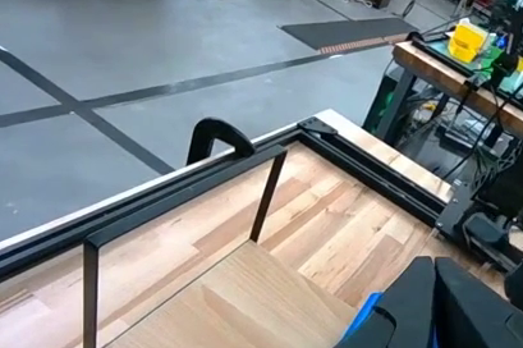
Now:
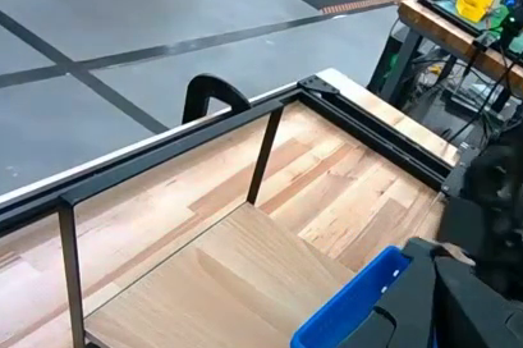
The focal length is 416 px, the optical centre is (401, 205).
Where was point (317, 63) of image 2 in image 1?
[315, 101]
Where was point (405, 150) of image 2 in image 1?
[401, 187]
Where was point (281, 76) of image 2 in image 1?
[279, 113]
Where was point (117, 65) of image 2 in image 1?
[120, 104]
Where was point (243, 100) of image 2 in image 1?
[246, 141]
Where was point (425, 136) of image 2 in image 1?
[419, 173]
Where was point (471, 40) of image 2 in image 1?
[463, 80]
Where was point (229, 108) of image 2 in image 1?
[232, 149]
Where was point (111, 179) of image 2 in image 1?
[132, 223]
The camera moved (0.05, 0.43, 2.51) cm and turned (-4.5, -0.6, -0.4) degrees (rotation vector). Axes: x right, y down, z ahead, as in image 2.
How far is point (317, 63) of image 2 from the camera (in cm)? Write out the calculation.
Same point in image 1: (315, 101)
Lens distortion: small
Without the rotation = (315, 101) rotated by (4.5, 0.6, 0.4) degrees = (318, 65)
Disparity in y = 65 − 63 = 2 px, too small to triangulate
Depth by eye ≈ 272.1 cm
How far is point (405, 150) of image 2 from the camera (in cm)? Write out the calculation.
Same point in image 1: (401, 187)
Lens distortion: small
Without the rotation = (401, 187) rotated by (4.5, 0.6, 0.4) degrees = (406, 154)
Disparity in y = 154 − 150 = 4 px, too small to triangulate
Depth by eye ≈ 74.8 cm
